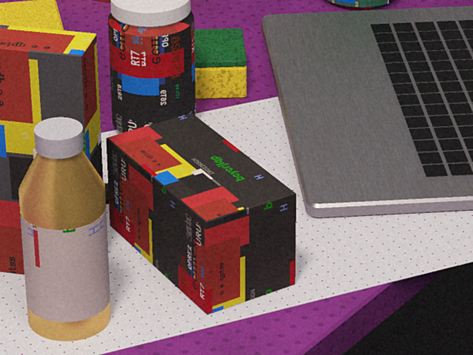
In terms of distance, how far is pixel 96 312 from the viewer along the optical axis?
1.187 m

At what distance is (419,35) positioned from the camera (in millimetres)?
1556

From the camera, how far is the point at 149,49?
4.509ft

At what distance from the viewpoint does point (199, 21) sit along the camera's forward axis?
5.292 ft

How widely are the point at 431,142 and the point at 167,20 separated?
219 millimetres

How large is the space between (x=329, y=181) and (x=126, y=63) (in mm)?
180

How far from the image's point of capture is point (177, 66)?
54.67 inches

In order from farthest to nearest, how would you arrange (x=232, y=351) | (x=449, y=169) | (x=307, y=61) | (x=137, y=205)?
(x=307, y=61)
(x=449, y=169)
(x=137, y=205)
(x=232, y=351)

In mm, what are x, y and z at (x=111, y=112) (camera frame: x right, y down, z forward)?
(-99, -52, 1465)

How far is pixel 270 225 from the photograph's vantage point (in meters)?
1.208

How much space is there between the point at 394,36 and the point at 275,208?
39.2cm

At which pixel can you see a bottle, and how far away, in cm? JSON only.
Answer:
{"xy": [64, 237], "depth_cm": 114.9}

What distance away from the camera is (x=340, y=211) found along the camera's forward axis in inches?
51.82

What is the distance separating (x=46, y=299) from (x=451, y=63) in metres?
0.476

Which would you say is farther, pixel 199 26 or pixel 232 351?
pixel 199 26

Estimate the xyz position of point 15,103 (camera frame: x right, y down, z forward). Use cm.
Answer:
(-14.3, -4.8, 119.0)

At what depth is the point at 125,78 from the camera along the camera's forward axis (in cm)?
139.3

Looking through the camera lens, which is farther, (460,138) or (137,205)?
(460,138)
